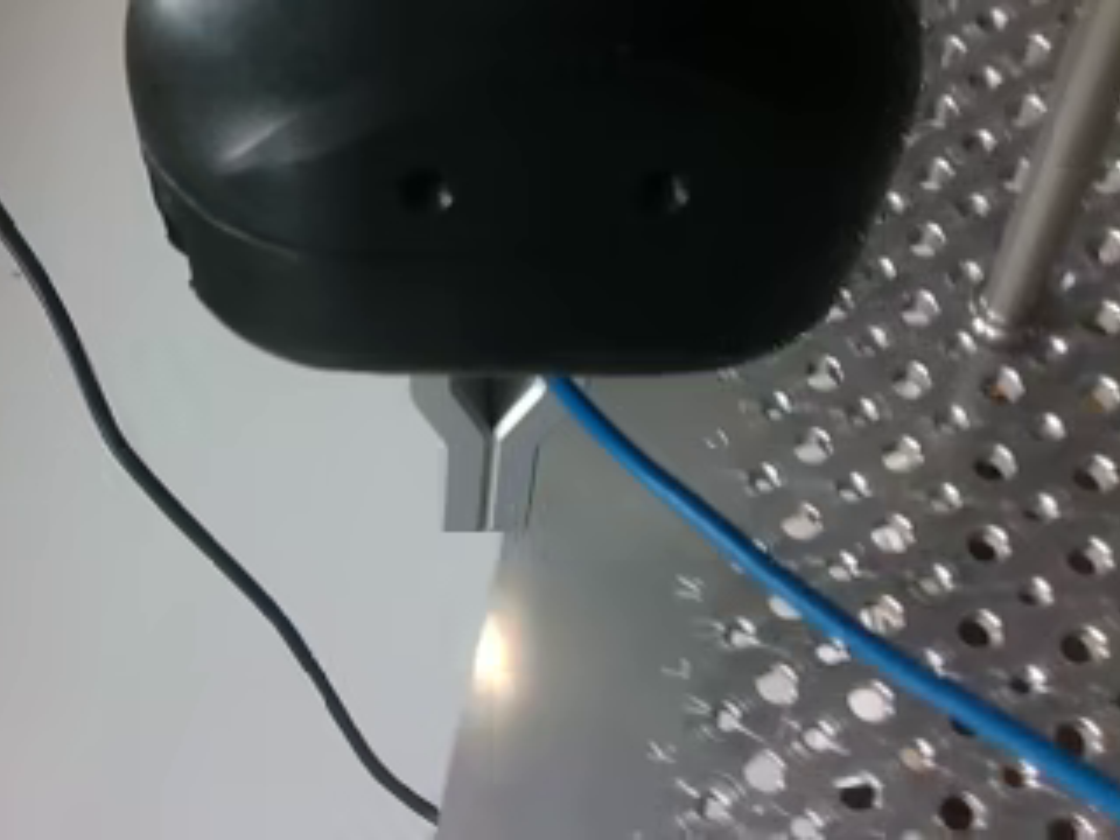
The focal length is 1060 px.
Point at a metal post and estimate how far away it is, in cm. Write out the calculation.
Pixel: (1093, 78)
Edges: (1035, 161), (1088, 179)
Size in the image = sqrt((1088 - 1035)**2 + (179 - 161)**2) = 56 px
Physical size ~ 1.0 cm
Distance from the camera = focal length * physical size / size in the image = 1060 * 1.0 / 56 = 18.9 cm
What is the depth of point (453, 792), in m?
0.261
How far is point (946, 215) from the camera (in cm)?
27.6
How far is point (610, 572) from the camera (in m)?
0.270
